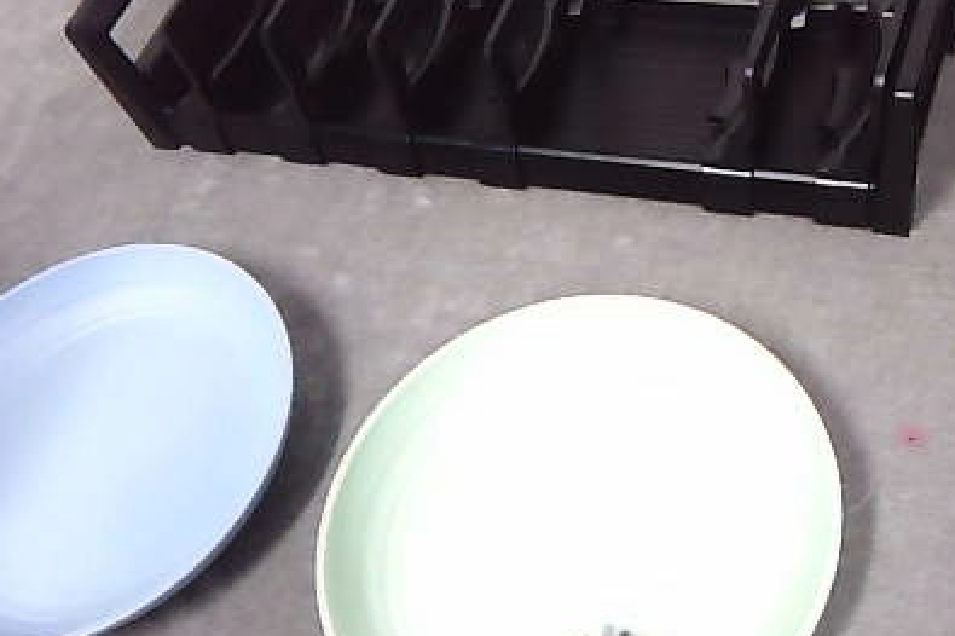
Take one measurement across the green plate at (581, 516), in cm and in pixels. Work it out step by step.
Real span: about 20.4 cm
Opposite edges: (316, 563), (839, 483)
Apparent span = sqrt((839 - 316)^2 + (563 - 483)^2) = 529 px
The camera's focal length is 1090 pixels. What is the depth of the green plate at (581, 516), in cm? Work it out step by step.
Distance from the camera = focal length * real span / apparent span = 1090 * 20.4 / 529 = 42.0 cm
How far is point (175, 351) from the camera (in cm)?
51.0
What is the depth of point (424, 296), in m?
0.502
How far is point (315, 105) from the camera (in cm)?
53.2
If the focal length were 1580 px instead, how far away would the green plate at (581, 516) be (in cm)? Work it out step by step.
Distance from the camera = focal length * real span / apparent span = 1580 * 20.4 / 529 = 60.9 cm
